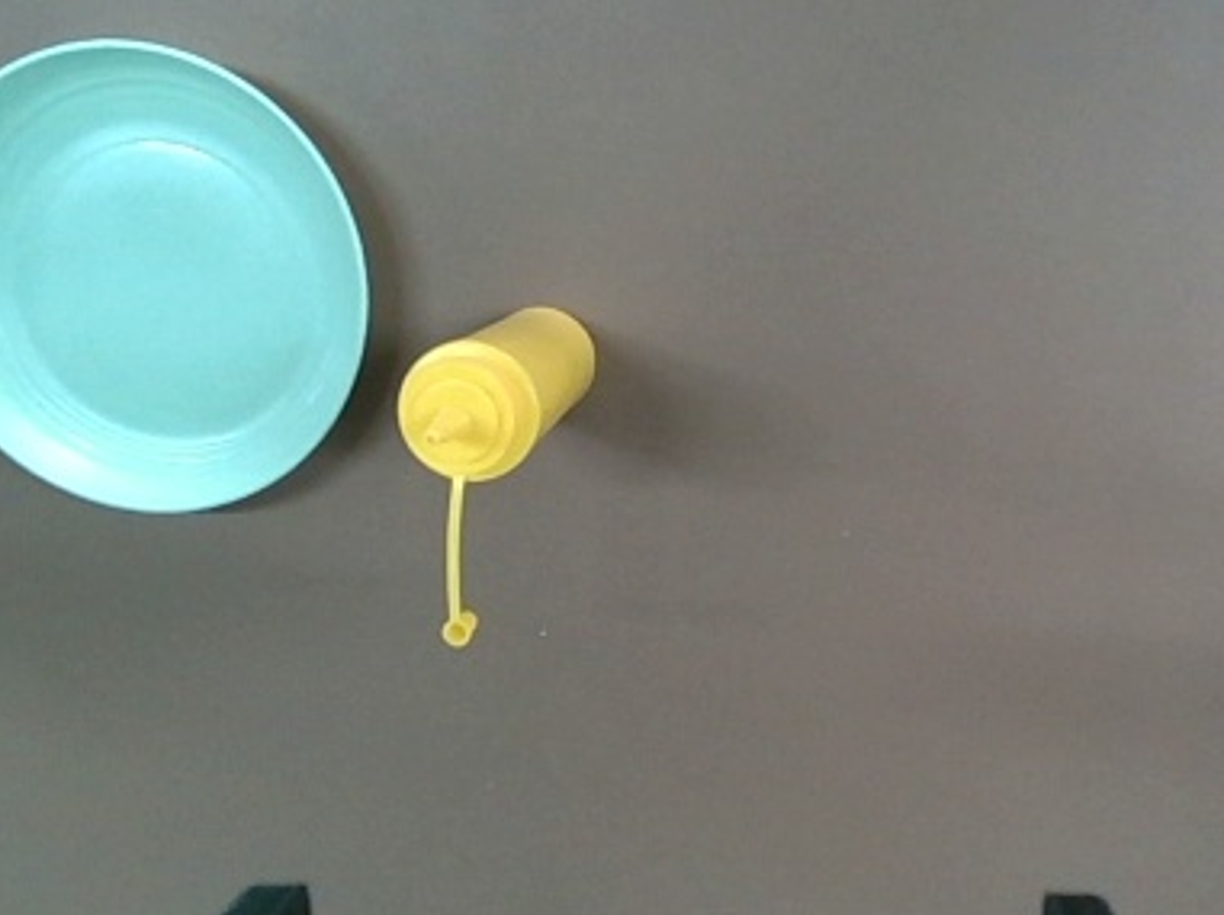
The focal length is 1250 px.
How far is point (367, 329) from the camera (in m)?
0.551
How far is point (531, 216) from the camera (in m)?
0.538
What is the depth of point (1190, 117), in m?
0.521
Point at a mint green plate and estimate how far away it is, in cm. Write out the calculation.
Location: (136, 277)
Edges: (134, 43), (134, 508)
Size in the image = 508 - 43 = 465 px
Actual size: about 19.9 cm
Depth = focal length * actual size / size in the image = 1250 * 19.9 / 465 = 53.5 cm
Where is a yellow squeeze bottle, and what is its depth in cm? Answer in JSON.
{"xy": [493, 390], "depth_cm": 40.5}
